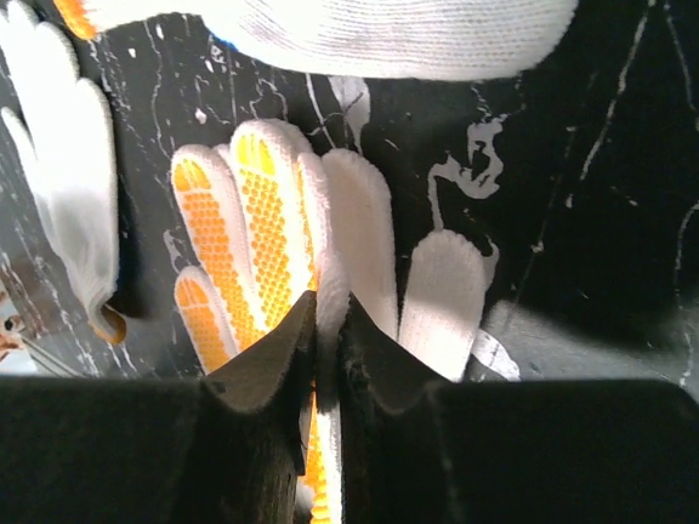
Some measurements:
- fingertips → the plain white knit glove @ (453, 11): 9 centimeters
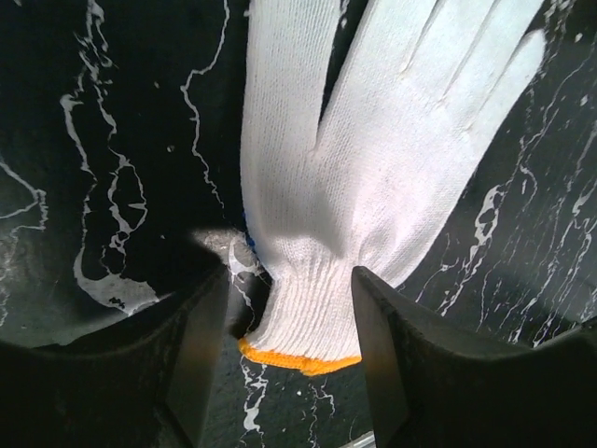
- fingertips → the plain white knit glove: 5 centimeters
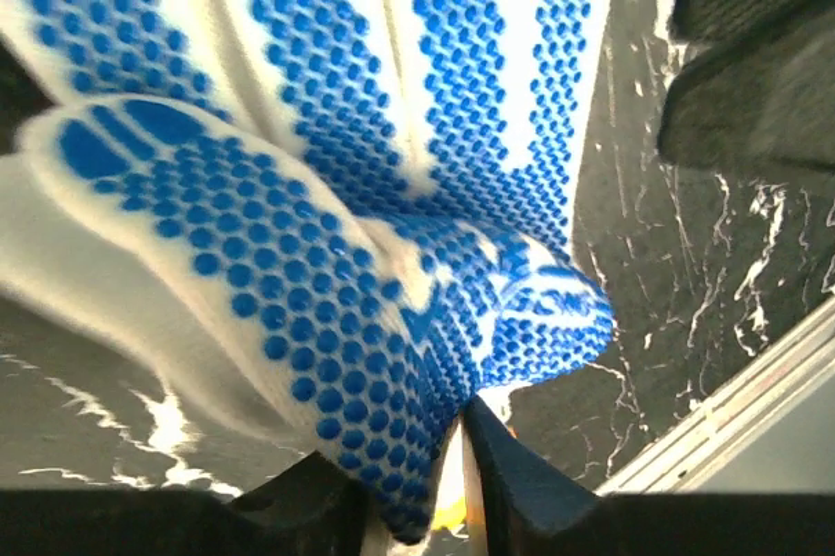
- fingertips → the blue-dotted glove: 7 centimeters
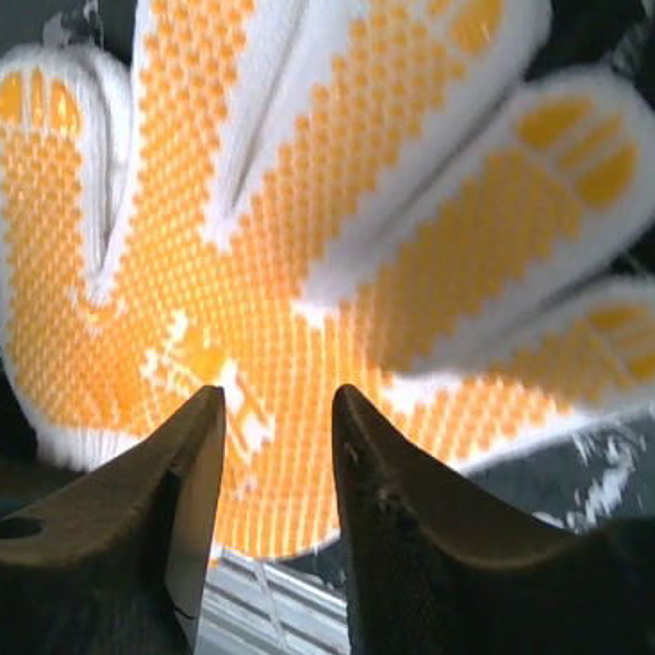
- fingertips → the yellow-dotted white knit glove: 4 centimeters
